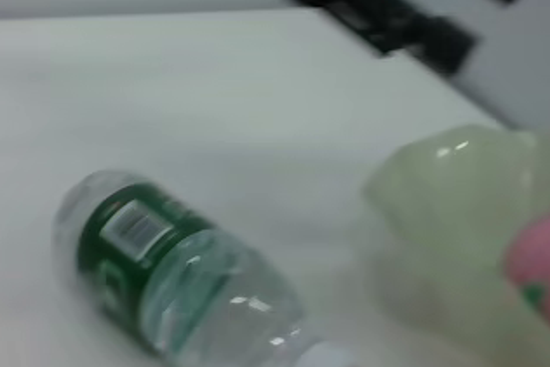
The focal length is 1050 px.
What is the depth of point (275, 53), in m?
0.874
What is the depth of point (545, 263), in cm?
48.0
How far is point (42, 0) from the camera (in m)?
0.914
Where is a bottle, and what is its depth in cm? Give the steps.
Pixel: (187, 289)
Edge pixels: (167, 365), (246, 246)
Span in pixels = √((246 - 167)² + (365 - 246)²) = 143 px
Actual span ≈ 6.1 cm
Depth = focal length · actual span / span in pixels = 1050 · 6.1 / 143 = 44.8 cm
